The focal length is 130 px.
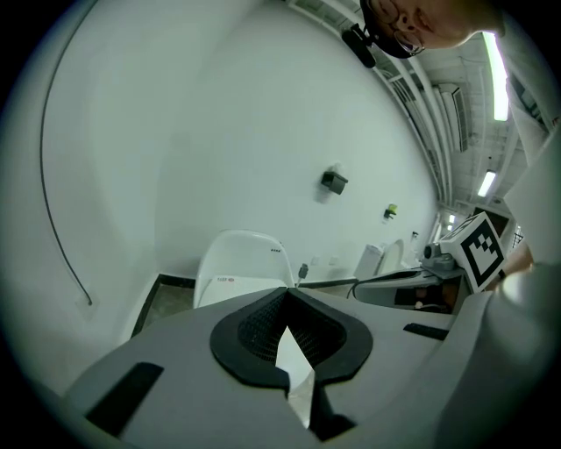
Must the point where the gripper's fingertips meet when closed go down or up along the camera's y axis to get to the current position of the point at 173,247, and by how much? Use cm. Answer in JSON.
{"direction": "down", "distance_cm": 11.1}

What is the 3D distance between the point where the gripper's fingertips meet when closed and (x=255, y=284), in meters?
0.473

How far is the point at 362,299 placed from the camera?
0.139m

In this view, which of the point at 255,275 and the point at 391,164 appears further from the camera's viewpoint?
the point at 391,164

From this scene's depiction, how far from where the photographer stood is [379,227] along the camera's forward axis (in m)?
1.537

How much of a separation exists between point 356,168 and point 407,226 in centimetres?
204.3

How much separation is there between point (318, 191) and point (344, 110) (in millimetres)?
763

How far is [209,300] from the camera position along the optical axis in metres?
0.371

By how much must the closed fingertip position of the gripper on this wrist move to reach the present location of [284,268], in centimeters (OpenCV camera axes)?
(-0.4, 17.1, 51.7)

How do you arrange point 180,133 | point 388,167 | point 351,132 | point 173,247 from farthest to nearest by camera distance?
point 388,167, point 351,132, point 173,247, point 180,133

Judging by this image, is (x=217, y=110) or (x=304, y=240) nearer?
(x=217, y=110)

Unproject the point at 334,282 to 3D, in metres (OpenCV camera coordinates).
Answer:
(0.614, 0.727, 1.469)

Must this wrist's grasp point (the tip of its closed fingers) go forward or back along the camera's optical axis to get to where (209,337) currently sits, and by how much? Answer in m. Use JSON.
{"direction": "back", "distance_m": 0.068}

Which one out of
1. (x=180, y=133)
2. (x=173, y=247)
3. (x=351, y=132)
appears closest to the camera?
(x=180, y=133)

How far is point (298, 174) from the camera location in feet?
2.967

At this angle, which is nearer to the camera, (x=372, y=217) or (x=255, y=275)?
(x=255, y=275)

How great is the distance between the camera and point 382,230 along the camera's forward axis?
63.06 inches

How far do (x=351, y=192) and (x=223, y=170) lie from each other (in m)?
1.088

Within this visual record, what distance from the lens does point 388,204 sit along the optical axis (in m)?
1.488

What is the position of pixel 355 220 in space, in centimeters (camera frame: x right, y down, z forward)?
(74.7, -2.4, 128.3)

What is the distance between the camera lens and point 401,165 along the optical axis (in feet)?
4.592

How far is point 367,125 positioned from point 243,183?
130.4cm

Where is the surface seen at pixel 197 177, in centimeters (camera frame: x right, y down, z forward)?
(-49.9, -26.4, 67.1)

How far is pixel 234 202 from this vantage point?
0.802 meters

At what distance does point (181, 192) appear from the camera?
65.6cm

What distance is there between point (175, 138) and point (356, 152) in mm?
1366

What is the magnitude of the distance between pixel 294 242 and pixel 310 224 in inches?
7.82
